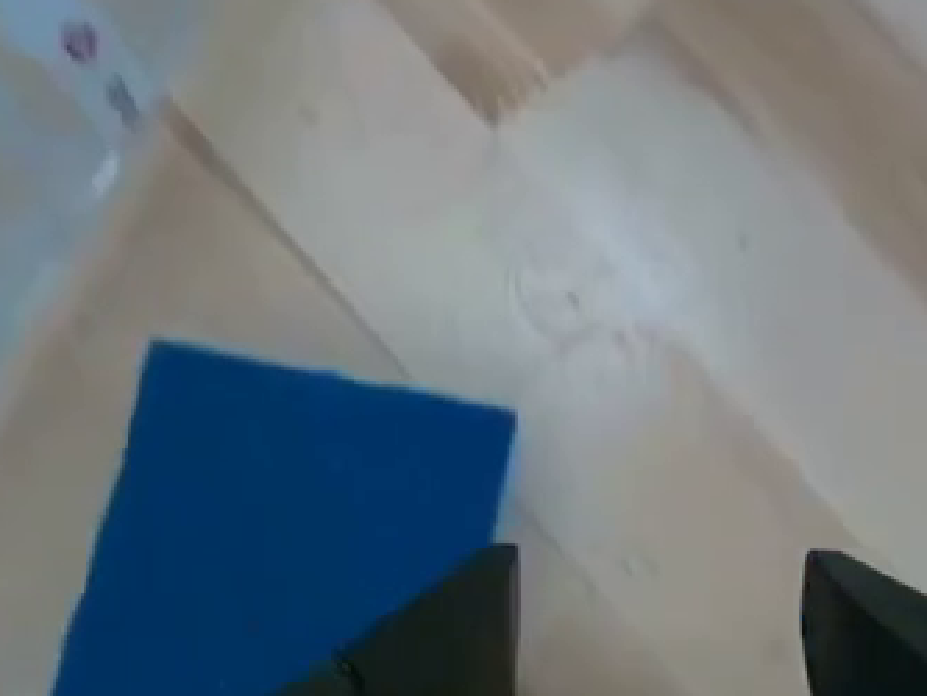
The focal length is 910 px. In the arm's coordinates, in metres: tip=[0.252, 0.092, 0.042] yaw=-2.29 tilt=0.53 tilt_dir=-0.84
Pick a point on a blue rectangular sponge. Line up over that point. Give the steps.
Blue rectangular sponge: at (307, 496)
Spot straight below the gripper: (611, 586)
Error right in the picture ≈ -0.052 m
Error up in the picture ≈ 0.014 m
Picture right, in the arm's axes = (cos(yaw), sin(yaw)) = (cos(-2.29), sin(-2.29)) = (-0.659, -0.752)
Picture up, in the arm's axes = (-sin(yaw), cos(yaw)) = (0.752, -0.659)
Move = error right × picture right + error up × picture up = -0.052 × (-0.659, -0.752) + 0.014 × (0.752, -0.659) = (0.045, 0.030) m
Target = tip + move = (0.252, 0.092) + (0.045, 0.030) = (0.297, 0.122) m
Length of the move = √(0.045² + 0.030²) = 0.054 m
Lined up to begin with (within 0.02 m)? 0.054 ≥ 0.02, so no
